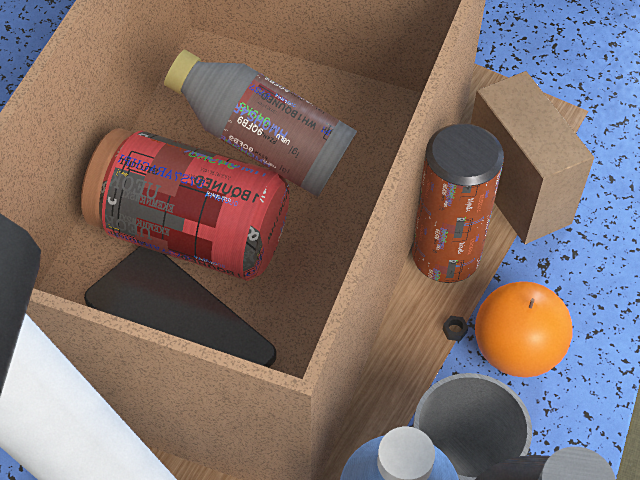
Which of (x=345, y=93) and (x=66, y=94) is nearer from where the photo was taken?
(x=66, y=94)

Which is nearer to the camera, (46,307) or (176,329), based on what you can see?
(46,307)

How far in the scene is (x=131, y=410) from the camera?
759 mm

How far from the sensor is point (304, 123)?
2.658 feet

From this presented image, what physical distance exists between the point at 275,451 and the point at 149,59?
0.37 meters

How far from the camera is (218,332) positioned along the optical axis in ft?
2.76

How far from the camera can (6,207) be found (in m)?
0.78

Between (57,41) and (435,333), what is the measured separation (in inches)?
13.45

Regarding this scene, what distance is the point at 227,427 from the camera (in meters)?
0.72

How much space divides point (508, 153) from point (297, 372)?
0.23 m

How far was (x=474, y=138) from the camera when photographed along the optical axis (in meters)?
0.79

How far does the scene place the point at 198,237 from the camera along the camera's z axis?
0.82m

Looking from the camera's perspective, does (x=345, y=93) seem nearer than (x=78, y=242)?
No

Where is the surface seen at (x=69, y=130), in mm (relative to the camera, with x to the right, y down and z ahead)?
(-183, -80, 839)

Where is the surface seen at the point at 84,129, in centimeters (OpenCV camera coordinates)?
(-17.7, -8.3, 86.4)

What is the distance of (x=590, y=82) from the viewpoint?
991 mm

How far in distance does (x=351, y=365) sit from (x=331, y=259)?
137 mm
